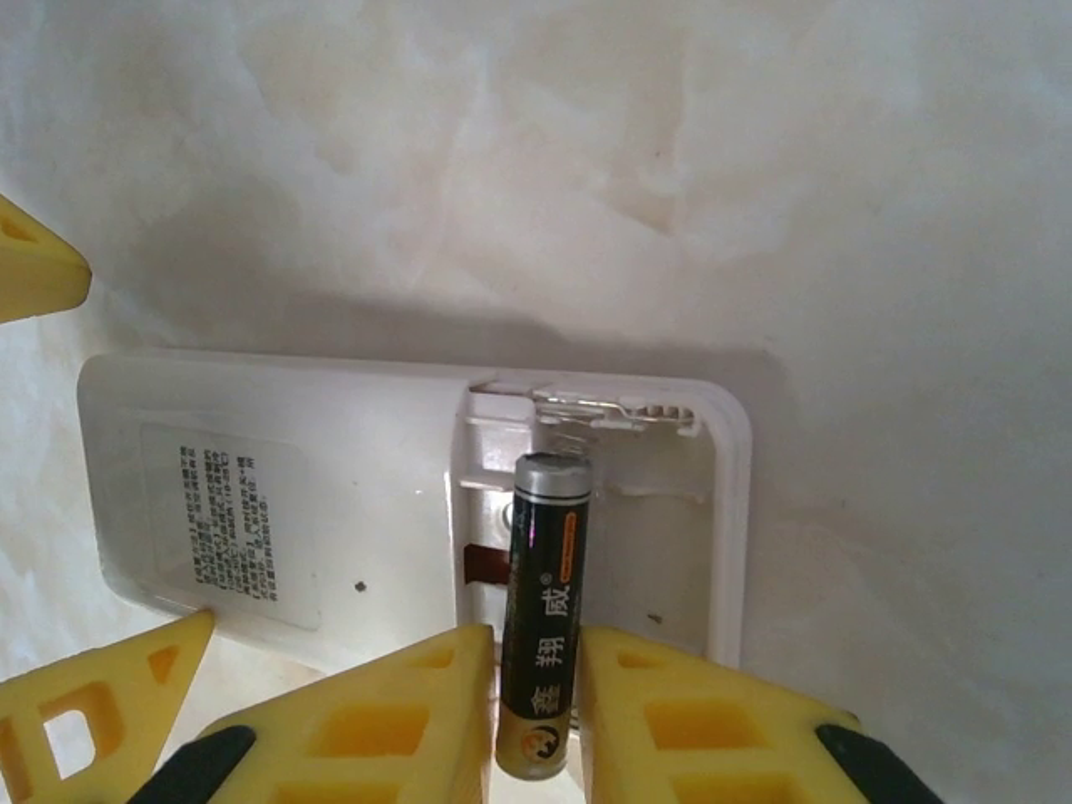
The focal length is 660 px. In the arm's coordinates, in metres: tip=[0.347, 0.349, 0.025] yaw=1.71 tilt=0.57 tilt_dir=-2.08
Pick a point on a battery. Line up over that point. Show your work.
Battery: pixel (553, 484)
Where the gripper would land: (540, 658)
Error right in the picture ≈ 0.006 m
Error up in the picture ≈ 0.027 m
Picture right, in the arm's axes = (cos(yaw), sin(yaw)) = (cos(1.71), sin(1.71)) = (-0.139, 0.990)
Picture up, in the arm's axes = (-sin(yaw), cos(yaw)) = (-0.990, -0.139)
Move = error right × picture right + error up × picture up = 0.006 × (-0.139, 0.990) + 0.027 × (-0.990, -0.139) = (-0.028, 0.002) m
Target = tip + move = (0.347, 0.349) + (-0.028, 0.002) = (0.319, 0.351) m
Length of the move = √((-0.028)² + 0.002²) = 0.028 m
Lined up before moving (within 0.02 m)? 0.028 ≥ 0.02, so no
